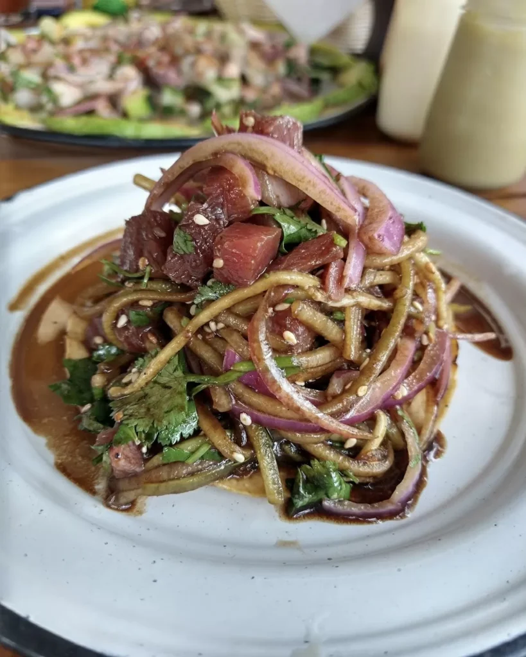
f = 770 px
how wide the sliced red onion seen at (264, 160) is? No need to be exact. -> About 1 cm.
Along the viewing direction, how far away is the raw tuna cube seen at (245, 252)? No need to be exact. -> About 21 cm.
Tell me the distance from the camera to the cilantro leaf seen at (160, 406). No need to be exact. -> About 22 cm.
